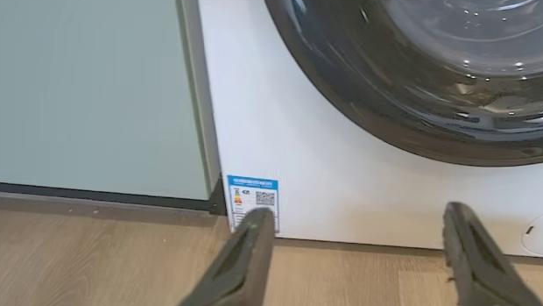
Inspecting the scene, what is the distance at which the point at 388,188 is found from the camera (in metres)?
0.554

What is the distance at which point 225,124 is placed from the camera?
0.533 m

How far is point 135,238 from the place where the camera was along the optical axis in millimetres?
713

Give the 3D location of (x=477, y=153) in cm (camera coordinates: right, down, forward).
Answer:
(22.7, -0.1, 44.3)

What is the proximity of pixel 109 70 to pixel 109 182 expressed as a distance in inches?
7.45

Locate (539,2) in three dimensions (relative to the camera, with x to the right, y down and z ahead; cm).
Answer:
(26.5, -15.4, 38.6)

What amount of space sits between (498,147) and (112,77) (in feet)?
1.437

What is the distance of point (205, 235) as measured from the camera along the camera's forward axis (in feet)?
2.320

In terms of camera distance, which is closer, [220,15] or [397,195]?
[220,15]

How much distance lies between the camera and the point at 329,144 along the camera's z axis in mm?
522

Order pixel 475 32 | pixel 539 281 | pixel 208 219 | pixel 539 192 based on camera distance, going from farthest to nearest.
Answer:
pixel 208 219, pixel 539 281, pixel 539 192, pixel 475 32

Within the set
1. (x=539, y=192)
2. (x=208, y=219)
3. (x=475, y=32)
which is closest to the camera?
(x=475, y=32)

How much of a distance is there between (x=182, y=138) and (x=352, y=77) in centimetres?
24.3

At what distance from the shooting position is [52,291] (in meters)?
0.651

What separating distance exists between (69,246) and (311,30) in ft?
1.687

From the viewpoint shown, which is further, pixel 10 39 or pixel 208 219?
pixel 208 219

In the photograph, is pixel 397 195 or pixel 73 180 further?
pixel 73 180

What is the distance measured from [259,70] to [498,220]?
0.386 meters

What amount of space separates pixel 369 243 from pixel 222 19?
0.379 metres

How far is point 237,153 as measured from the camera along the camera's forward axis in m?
0.559

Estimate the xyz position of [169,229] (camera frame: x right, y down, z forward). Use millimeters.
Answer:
(-155, 120, 721)

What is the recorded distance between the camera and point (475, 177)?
512 mm

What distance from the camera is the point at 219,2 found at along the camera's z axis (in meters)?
0.439
